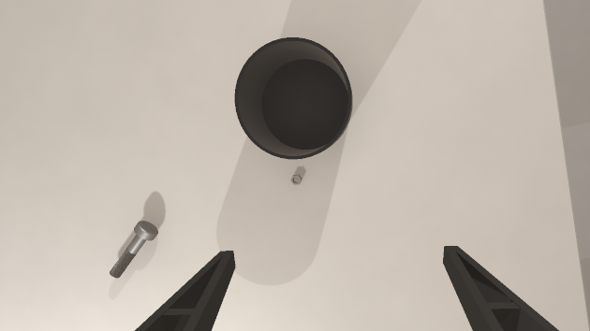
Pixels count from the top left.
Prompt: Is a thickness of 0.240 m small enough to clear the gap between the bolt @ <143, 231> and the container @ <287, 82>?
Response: nope

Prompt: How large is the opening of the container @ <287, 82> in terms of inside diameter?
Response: roughly 0.091 m

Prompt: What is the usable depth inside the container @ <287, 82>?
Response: roughly 0.063 m

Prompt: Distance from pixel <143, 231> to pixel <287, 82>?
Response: roughly 0.209 m

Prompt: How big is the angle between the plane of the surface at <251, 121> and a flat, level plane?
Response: roughly 88°

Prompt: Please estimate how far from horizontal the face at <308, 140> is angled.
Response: roughly 0°

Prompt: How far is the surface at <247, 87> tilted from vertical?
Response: roughly 2°

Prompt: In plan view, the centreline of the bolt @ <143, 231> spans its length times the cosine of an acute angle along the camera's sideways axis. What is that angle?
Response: roughly 52°

